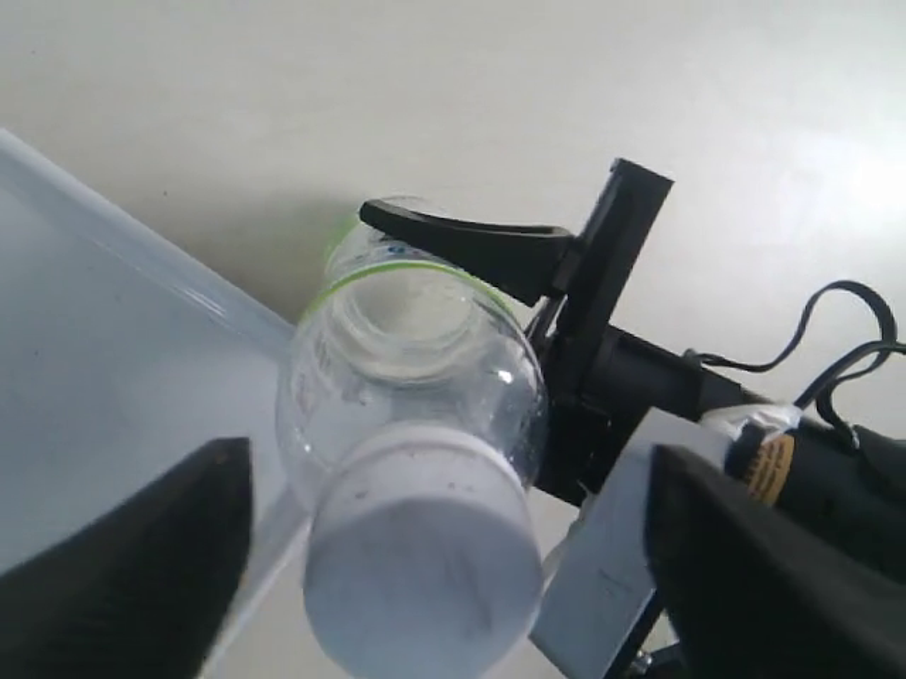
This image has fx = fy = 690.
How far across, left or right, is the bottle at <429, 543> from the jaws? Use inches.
I'd say 0.2 in to the left.
